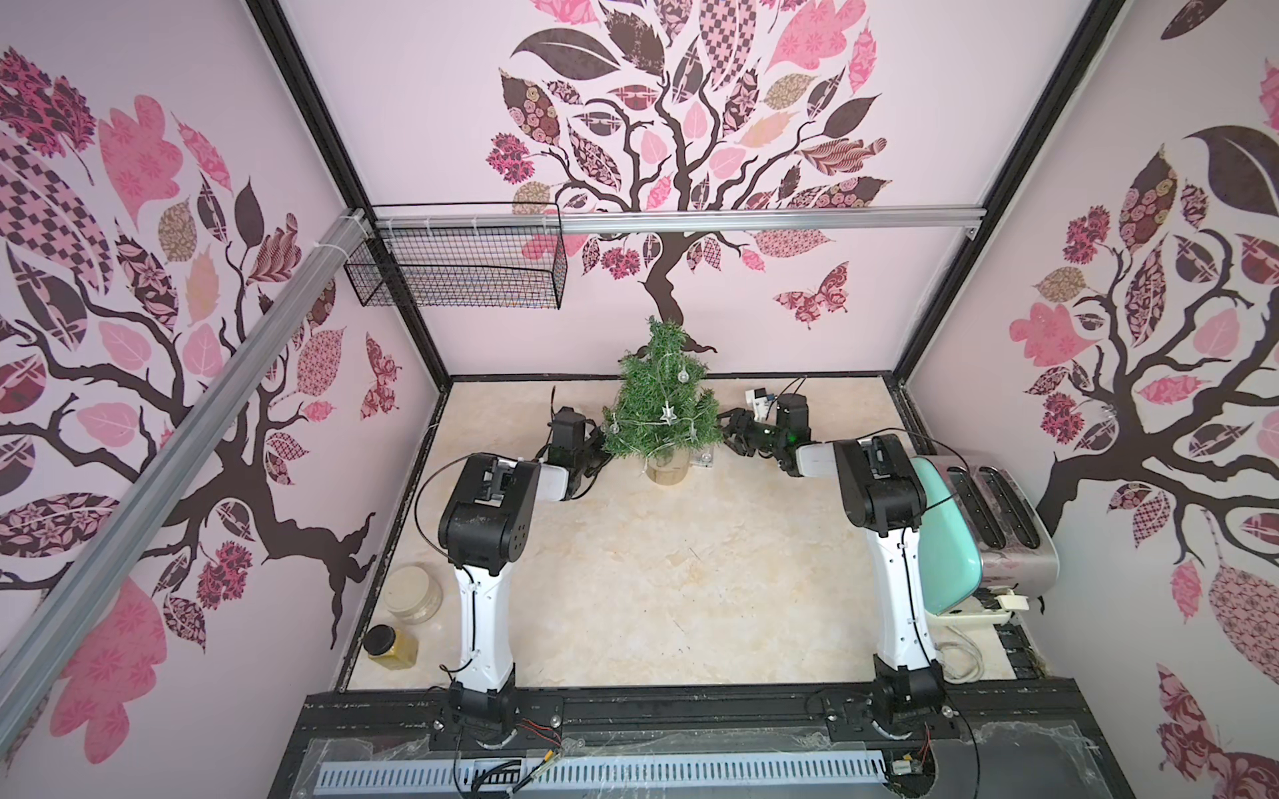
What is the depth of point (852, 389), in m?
1.22
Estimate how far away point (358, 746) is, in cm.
73.4
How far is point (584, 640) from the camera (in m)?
0.84
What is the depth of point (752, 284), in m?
1.09
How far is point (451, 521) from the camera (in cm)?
57.6
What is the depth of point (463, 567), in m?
0.58
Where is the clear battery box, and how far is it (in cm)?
(704, 463), 105.9 cm
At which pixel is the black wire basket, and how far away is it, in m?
(488, 266), 0.817 m
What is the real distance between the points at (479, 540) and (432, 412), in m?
0.77
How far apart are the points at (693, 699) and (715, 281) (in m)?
0.83
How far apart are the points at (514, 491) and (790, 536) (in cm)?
58.7
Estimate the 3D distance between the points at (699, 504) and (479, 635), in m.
0.52
